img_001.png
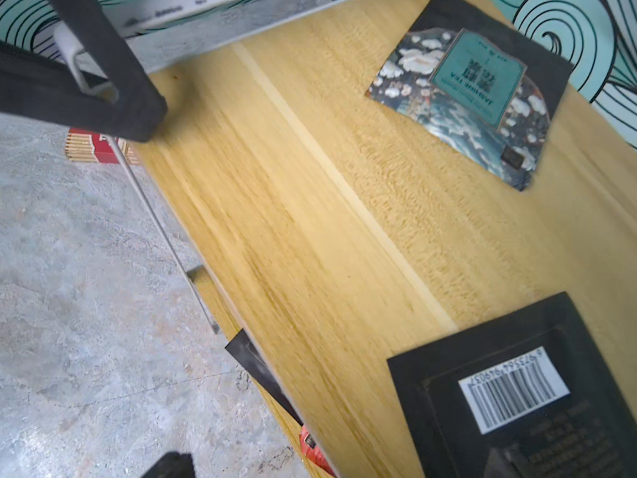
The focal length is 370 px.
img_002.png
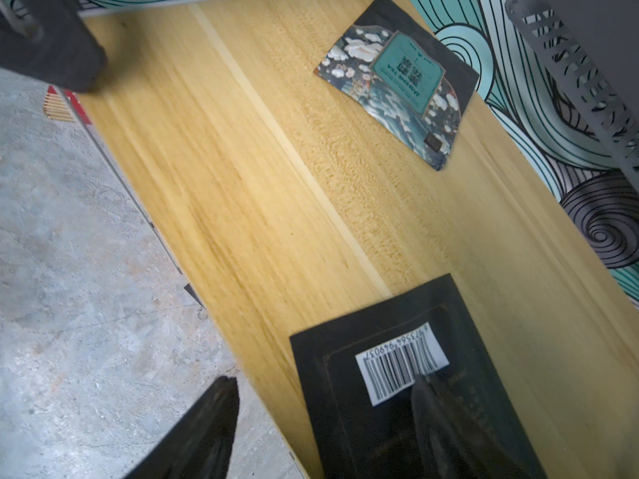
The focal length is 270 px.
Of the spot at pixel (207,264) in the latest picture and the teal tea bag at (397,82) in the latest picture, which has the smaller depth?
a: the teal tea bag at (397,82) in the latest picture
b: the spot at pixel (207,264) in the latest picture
b
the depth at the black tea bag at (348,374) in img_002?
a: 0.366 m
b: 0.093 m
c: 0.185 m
b
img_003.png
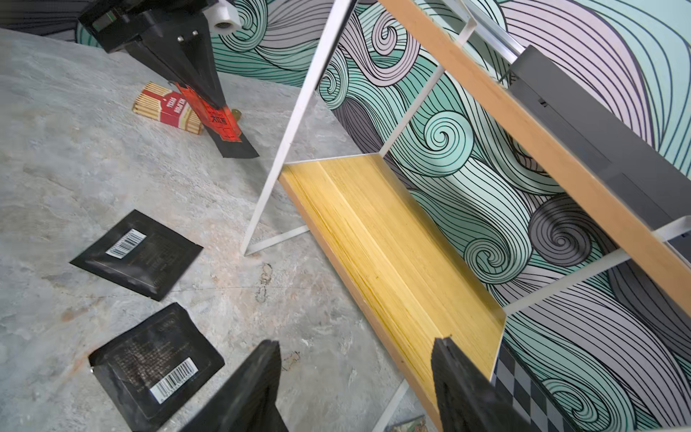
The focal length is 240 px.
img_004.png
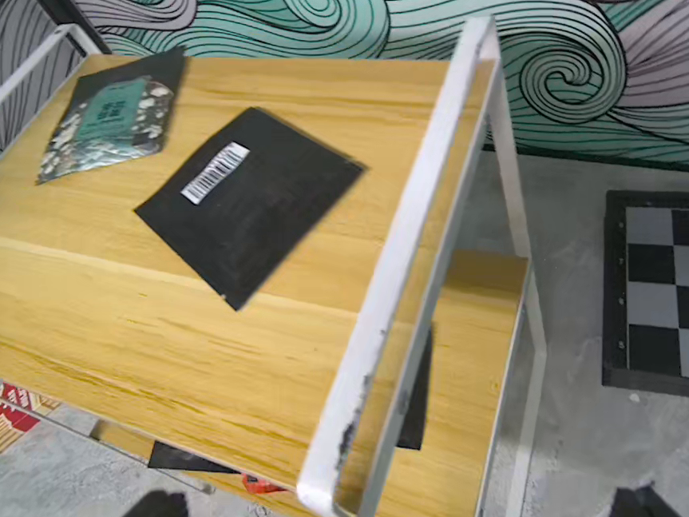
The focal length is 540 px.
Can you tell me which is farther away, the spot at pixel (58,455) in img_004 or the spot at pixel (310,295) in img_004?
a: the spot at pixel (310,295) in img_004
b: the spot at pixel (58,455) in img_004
b
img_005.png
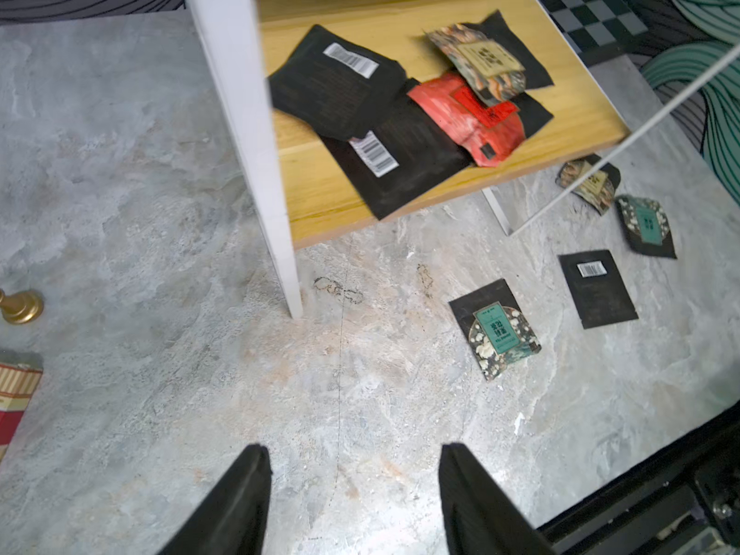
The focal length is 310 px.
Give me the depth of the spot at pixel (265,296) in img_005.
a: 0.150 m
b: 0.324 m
b
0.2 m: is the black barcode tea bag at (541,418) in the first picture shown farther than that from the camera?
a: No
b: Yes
a
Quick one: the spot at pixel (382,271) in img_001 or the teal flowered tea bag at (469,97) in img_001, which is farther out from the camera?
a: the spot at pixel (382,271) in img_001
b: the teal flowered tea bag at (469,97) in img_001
b
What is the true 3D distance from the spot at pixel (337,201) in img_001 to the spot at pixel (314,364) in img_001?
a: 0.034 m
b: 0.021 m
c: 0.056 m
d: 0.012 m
c
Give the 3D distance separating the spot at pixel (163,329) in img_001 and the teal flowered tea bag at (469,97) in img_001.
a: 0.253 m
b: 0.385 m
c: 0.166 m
b
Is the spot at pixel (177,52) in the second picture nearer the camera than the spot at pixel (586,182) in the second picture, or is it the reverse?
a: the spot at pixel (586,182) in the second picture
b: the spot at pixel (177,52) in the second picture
b
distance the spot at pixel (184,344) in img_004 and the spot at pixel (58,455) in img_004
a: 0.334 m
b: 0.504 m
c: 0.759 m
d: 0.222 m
b
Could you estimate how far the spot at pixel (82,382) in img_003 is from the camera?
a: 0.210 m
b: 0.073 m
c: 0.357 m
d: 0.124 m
a
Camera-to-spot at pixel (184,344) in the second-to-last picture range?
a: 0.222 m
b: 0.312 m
a
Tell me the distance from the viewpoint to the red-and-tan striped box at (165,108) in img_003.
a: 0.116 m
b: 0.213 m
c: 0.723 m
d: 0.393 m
d
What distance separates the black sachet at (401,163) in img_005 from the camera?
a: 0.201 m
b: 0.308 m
a
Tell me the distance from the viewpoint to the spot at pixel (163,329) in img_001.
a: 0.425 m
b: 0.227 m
a
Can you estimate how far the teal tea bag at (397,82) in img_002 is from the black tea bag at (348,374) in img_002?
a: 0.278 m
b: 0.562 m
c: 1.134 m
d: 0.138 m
d
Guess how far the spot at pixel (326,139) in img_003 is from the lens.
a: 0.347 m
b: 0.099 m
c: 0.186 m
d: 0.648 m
d
